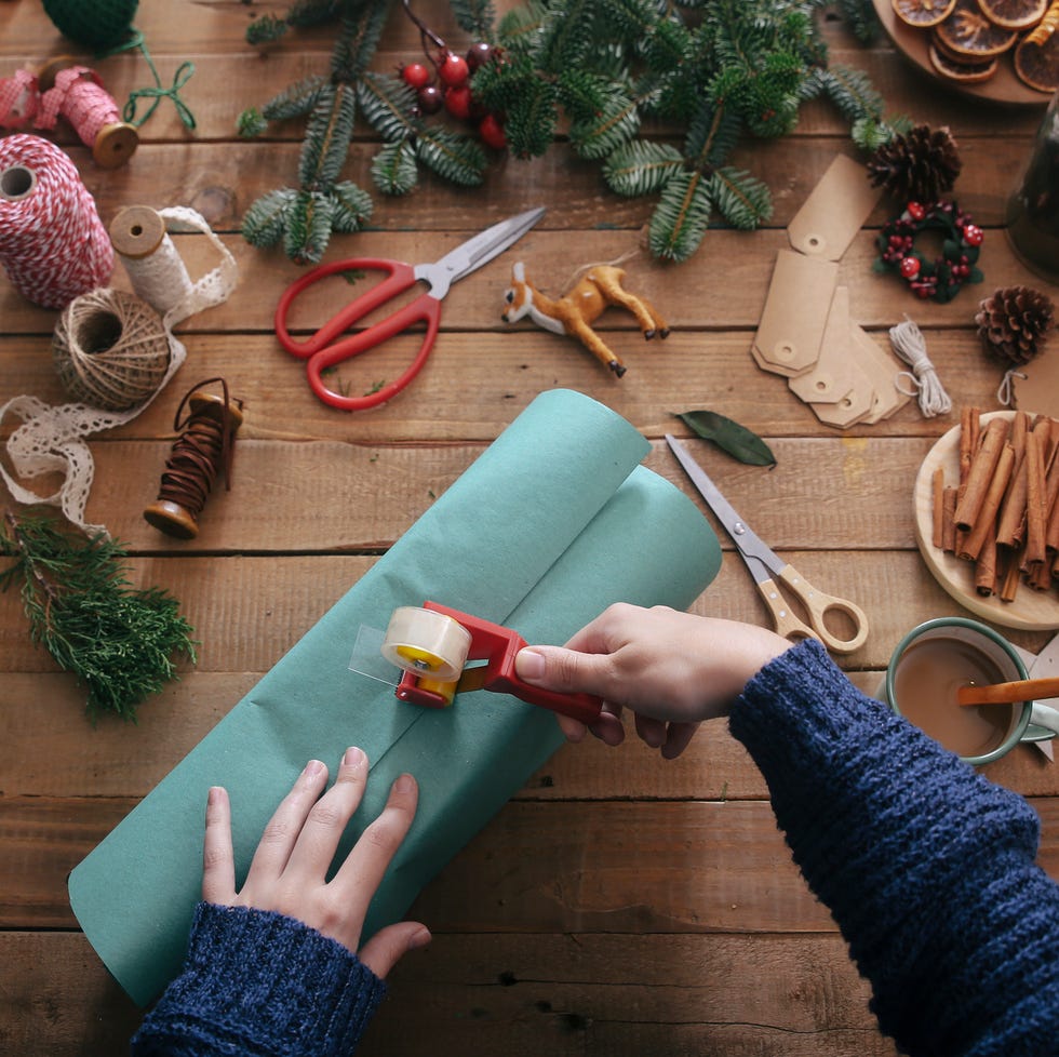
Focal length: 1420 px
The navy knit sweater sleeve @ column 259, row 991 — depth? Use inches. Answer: 29.2
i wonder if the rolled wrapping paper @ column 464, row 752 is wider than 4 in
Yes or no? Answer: yes
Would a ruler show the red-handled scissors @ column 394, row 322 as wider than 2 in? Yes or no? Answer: yes
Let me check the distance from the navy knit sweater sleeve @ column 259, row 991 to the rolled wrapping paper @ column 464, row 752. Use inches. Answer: 7.0
